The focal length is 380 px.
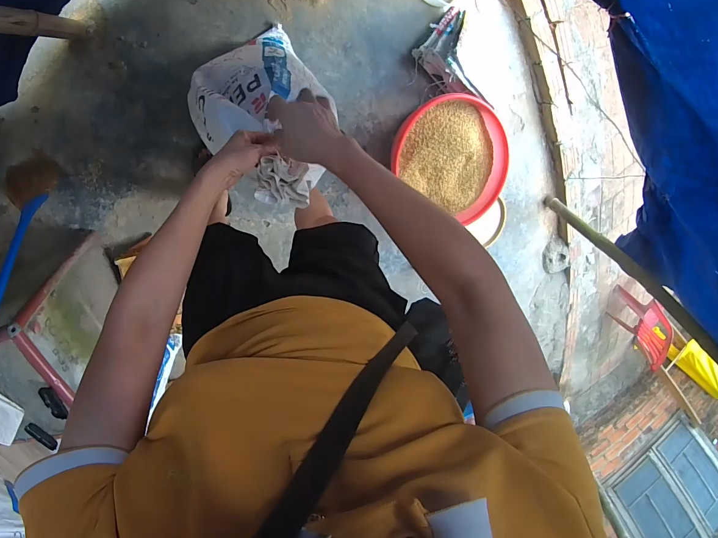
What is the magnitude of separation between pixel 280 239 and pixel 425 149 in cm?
56.7

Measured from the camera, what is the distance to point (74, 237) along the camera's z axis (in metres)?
1.035

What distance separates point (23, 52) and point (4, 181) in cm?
51.8

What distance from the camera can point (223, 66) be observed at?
67.6 centimetres

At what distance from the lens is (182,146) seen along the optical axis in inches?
40.76

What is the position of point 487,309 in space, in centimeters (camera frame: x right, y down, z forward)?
(10.6, 3.5, 29.4)

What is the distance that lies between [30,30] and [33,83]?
15.74 inches

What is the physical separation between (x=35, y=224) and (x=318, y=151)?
3.989 ft

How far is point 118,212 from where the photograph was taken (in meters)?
1.055

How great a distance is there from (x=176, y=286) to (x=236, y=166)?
0.566ft

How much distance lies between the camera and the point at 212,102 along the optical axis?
592 millimetres

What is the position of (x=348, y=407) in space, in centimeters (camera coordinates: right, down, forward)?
(-0.5, 10.1, 26.1)

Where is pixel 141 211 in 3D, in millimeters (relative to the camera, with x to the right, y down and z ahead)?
(-713, -183, 1079)

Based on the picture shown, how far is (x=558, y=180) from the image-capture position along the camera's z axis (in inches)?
57.70

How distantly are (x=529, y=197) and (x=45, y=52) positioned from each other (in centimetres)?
193.2

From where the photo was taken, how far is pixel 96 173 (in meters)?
0.971

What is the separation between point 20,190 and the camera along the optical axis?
32.97 inches

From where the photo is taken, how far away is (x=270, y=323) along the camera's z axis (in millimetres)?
363
